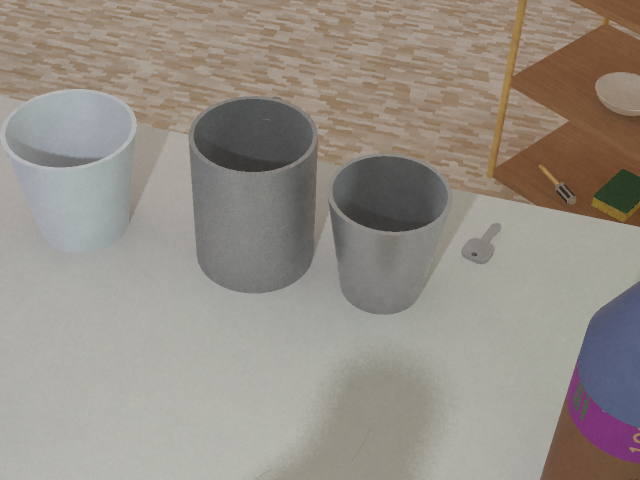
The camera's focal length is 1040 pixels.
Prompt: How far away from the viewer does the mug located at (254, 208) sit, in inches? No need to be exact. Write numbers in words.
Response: Twenty-four inches

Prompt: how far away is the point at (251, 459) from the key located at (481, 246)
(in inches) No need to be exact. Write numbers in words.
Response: Nine inches

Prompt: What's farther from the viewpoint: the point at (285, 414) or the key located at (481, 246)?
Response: The key located at (481, 246)

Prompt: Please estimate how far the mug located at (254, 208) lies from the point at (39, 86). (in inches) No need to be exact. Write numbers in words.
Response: Sixty-one inches

